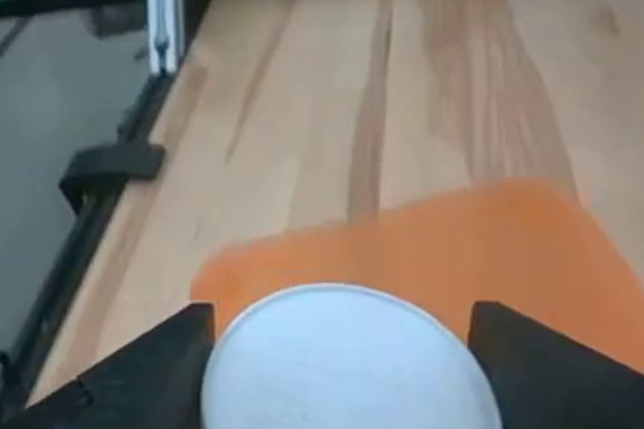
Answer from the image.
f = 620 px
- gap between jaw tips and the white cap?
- Something like 1.8 cm.
